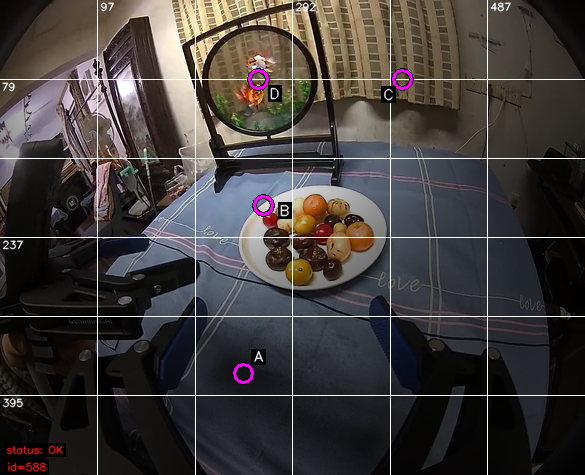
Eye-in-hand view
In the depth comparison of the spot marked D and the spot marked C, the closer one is the spot marked D.
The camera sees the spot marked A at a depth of 25.3 cm.
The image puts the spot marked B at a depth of 46.2 cm.
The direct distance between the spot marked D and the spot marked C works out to 71.9 cm.
